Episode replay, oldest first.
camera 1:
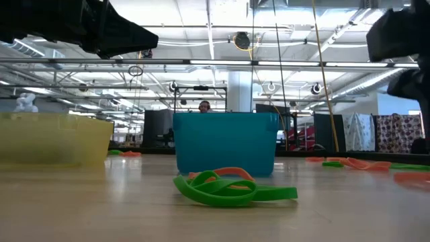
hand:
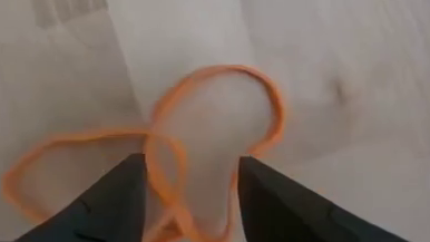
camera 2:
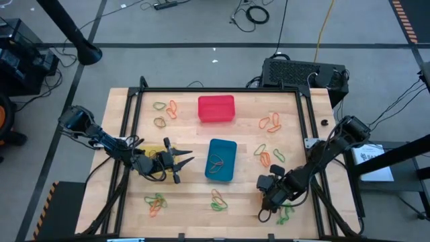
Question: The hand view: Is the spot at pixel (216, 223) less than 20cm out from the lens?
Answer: yes

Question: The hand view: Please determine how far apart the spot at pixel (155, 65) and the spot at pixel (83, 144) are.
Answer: Estimated: 4.1cm.

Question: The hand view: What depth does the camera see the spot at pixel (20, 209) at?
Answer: The spot at pixel (20, 209) sits about 13.1cm away.

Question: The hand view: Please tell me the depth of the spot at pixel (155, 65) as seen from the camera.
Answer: Somewhere near 13.3cm.

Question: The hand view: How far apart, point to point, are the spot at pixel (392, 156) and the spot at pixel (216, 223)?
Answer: Estimated: 7.0cm.

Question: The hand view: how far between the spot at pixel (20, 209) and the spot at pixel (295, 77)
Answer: Looks like 11.6cm.

